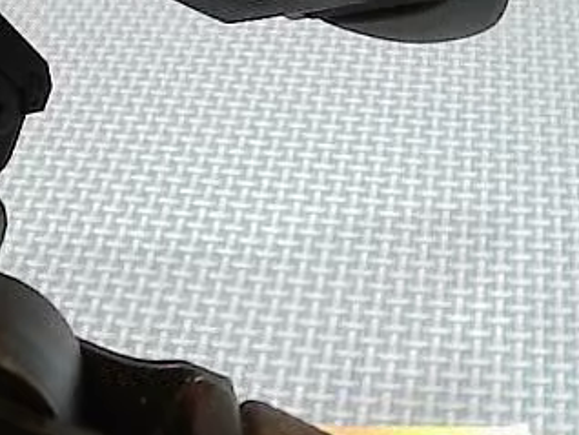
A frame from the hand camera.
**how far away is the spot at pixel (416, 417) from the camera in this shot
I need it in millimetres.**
225 mm

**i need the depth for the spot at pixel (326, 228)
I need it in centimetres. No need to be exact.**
27 cm

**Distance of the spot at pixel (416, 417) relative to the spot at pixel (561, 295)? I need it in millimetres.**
46 mm

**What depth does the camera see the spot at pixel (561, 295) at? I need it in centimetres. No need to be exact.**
25 cm

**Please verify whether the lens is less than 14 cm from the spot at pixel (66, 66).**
no

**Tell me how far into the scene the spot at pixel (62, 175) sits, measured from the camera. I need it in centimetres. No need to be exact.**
29 cm

